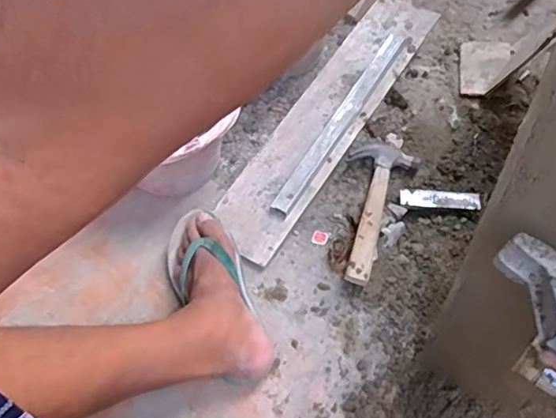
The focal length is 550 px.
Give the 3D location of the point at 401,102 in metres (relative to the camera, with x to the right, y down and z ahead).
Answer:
(0.229, -0.192, 0.981)

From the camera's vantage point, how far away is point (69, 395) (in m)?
0.625

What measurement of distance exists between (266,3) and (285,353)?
0.706m

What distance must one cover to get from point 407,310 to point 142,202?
471 mm

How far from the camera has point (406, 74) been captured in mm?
1020

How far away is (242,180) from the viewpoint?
95.8 cm

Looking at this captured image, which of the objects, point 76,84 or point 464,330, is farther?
point 464,330

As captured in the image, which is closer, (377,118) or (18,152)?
(18,152)

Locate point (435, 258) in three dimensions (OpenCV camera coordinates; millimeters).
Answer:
(256, 80, 857)

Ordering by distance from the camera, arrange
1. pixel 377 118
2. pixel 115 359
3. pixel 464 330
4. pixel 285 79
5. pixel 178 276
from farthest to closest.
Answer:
1. pixel 285 79
2. pixel 377 118
3. pixel 178 276
4. pixel 464 330
5. pixel 115 359

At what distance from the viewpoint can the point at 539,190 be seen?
0.447 m

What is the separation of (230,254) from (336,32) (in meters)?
0.555

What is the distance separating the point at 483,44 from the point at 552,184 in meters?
0.753

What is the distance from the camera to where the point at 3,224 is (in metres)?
0.169

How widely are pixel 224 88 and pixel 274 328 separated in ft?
2.267

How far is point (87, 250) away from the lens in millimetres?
934

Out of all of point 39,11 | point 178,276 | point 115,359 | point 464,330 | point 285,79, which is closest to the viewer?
point 39,11

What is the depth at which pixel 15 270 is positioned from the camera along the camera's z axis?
0.616ft

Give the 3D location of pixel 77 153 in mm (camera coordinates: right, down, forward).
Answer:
(-57, -16, 172)

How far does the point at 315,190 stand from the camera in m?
0.931

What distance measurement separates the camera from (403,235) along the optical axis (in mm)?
897

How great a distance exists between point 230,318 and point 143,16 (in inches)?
24.29
